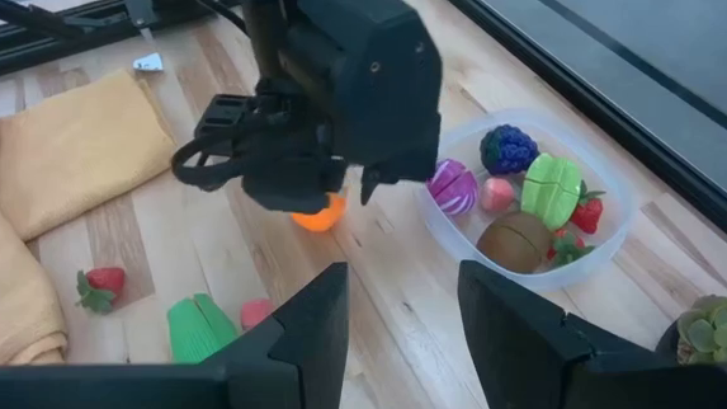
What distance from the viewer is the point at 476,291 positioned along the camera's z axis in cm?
9.0

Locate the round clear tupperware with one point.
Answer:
(609,165)

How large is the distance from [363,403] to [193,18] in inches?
22.22

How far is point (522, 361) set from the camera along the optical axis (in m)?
0.07

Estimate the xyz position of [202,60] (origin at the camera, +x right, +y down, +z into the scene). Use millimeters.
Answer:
(-215, -192, 550)

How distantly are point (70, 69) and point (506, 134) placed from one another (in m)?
0.56

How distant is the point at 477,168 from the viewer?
425mm

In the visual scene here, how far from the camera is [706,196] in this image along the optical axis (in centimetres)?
39.4

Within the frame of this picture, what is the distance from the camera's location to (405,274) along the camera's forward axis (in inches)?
14.57

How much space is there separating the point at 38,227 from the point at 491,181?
0.43 meters

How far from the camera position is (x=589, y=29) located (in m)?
2.02

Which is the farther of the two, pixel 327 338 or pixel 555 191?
pixel 555 191

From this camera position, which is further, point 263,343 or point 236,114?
point 236,114

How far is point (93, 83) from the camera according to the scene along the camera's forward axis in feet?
1.64

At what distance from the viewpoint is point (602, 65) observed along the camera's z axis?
1859 millimetres

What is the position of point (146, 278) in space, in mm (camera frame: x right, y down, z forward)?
(-197, 67, 374)

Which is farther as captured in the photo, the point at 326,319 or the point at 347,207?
the point at 347,207

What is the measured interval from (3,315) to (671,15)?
8.976ft
